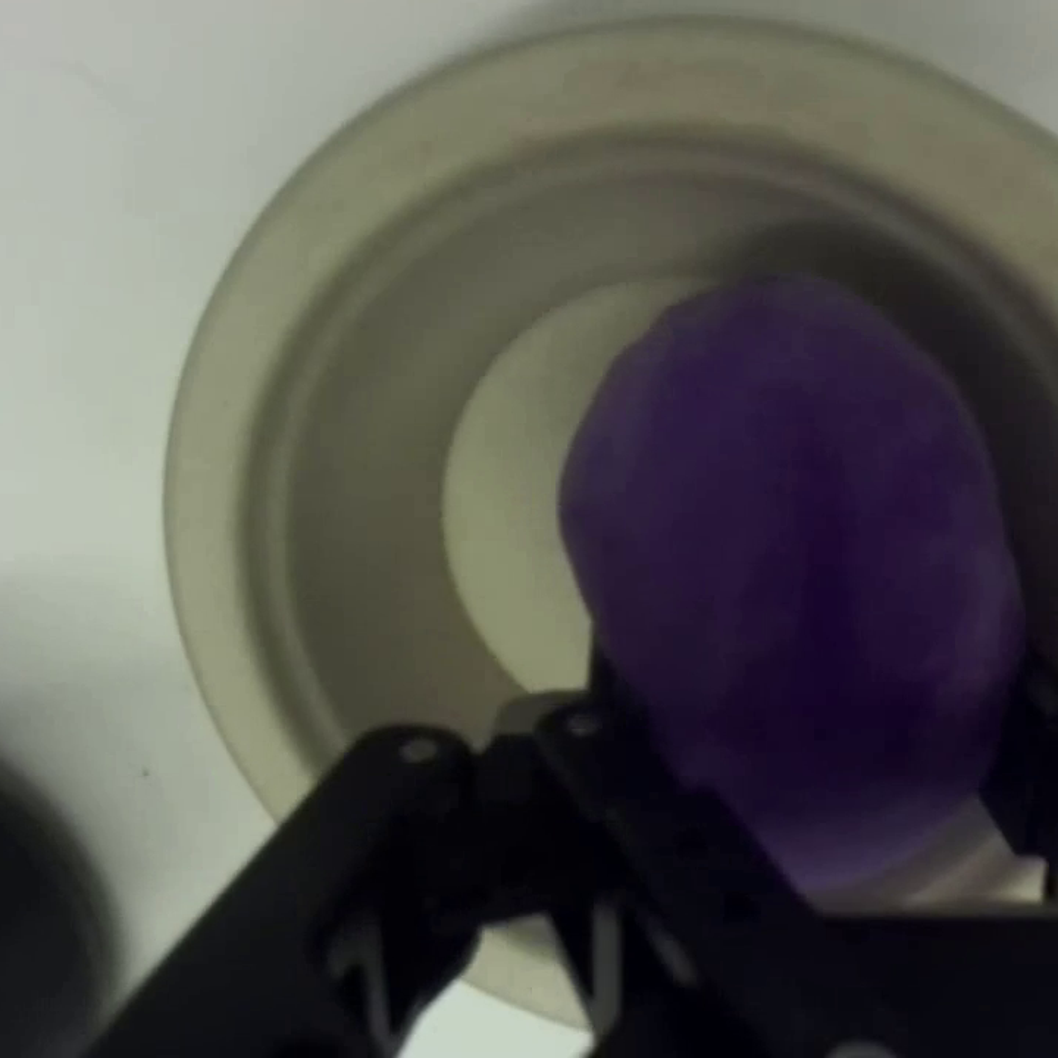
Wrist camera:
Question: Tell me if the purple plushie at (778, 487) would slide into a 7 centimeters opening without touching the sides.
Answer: Yep.

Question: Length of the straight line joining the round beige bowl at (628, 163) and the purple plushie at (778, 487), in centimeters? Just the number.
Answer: 4.6

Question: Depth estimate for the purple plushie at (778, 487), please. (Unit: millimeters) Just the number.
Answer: 130

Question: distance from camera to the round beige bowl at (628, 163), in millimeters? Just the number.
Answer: 138

